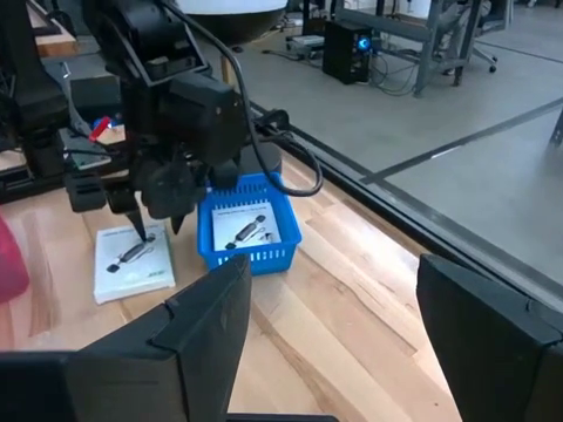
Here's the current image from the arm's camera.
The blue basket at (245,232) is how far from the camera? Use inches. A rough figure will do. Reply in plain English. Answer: Along the camera's viewing axis, the blue basket at (245,232) is 19 inches out.
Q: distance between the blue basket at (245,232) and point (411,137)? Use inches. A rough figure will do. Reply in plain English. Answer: In the real scene, the blue basket at (245,232) and point (411,137) are separated by 92 inches, point to point.
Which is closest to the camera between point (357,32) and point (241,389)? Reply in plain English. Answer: In this photo, of point (357,32) and point (241,389), the one closer to the camera is point (241,389).
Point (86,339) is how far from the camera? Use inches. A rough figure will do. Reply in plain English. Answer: From the viewpoint of this photo, point (86,339) is 16 inches away.
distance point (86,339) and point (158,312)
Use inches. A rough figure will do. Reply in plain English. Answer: The direct distance between point (86,339) and point (158,312) works out to 15 inches.
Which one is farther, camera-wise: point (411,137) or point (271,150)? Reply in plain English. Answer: Checking point (411,137) against point (271,150), the farther from the camera turns out to be point (411,137).
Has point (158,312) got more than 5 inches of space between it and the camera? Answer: no
